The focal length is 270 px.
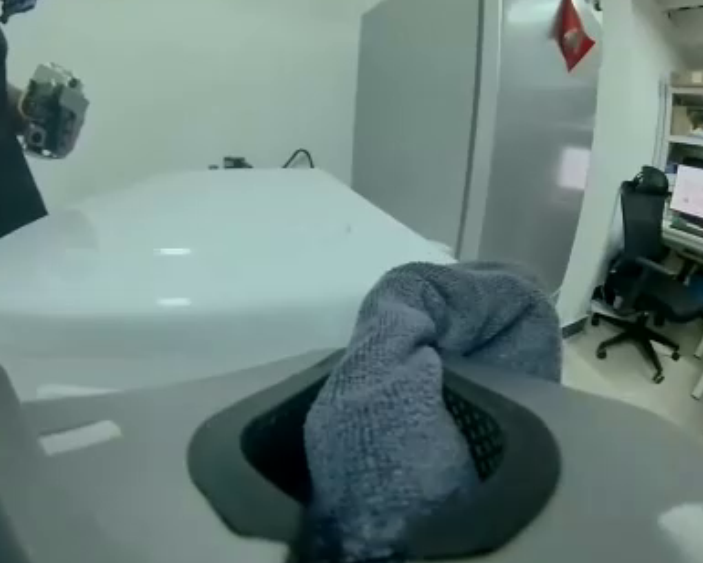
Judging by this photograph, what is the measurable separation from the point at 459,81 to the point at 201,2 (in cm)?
90.1

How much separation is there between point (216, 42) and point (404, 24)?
2.081 feet

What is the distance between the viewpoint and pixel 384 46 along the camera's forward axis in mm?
529

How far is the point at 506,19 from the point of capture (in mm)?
261

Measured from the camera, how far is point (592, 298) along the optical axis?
5.070 ft

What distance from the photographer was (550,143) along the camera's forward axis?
16.95 inches

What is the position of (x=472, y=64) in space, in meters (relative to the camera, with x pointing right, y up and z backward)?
(0.194, 0.347, -0.333)

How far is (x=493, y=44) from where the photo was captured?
0.28m

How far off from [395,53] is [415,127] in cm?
20.8

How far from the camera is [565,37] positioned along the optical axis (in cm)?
31.5

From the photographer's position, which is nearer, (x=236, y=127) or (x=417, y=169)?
(x=417, y=169)

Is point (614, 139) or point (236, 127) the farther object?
point (614, 139)

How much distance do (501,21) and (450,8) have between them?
132mm

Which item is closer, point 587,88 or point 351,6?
point 587,88

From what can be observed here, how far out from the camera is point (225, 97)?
2.446ft

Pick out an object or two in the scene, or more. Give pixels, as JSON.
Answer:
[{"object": "grey terry cloth", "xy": [422, 377]}]

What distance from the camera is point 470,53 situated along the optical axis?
1.074 feet

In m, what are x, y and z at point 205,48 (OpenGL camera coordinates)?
(-0.506, 0.715, -0.649)
